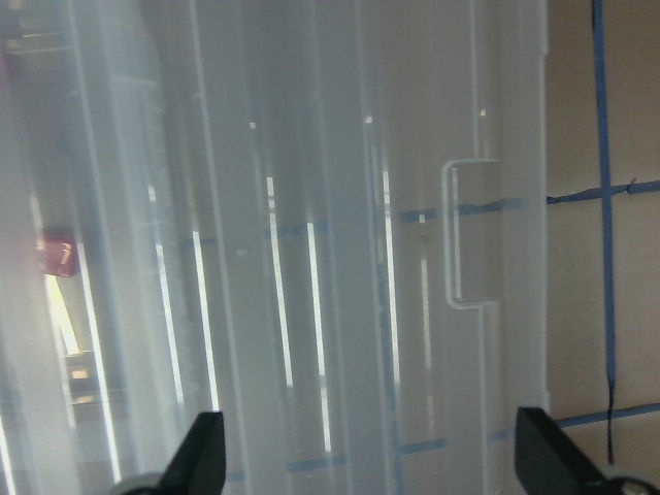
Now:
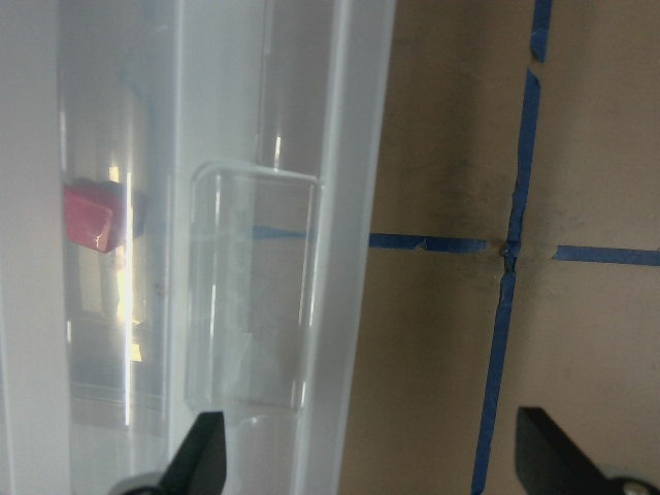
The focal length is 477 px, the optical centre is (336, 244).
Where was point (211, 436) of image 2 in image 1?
on the gripper
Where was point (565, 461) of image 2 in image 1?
on the gripper
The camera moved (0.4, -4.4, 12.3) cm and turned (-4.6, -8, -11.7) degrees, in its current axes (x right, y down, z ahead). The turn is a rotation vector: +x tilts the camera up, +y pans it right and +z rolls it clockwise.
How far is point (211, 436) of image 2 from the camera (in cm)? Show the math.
In image 1: it moves with the camera, so can't triangulate
Depth ≈ 13.0 cm
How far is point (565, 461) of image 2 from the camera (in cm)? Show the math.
In image 1: it moves with the camera, so can't triangulate
Depth ≈ 11.3 cm
